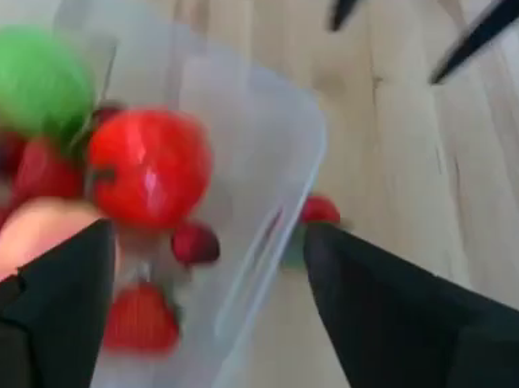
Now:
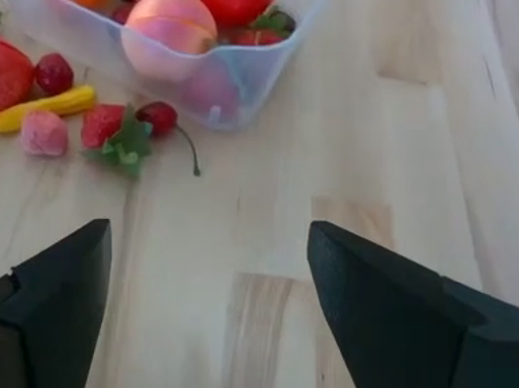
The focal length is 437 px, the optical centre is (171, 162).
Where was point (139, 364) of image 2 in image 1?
out of view
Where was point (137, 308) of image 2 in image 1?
out of view
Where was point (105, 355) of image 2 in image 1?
out of view
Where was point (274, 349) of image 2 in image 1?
out of view
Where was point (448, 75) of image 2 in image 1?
hidden
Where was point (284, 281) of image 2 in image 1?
out of view
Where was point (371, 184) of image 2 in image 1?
out of view
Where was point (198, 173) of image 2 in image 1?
out of view
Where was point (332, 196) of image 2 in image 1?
out of view
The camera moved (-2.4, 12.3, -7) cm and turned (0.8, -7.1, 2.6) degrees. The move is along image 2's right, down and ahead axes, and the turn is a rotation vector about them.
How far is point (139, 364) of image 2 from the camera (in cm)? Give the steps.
Same point in image 1: out of view, so can't triangulate
Depth by eye ≈ 20.3 cm
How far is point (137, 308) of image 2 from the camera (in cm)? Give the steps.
Same point in image 1: out of view, so can't triangulate
Depth by eye ≈ 21.4 cm
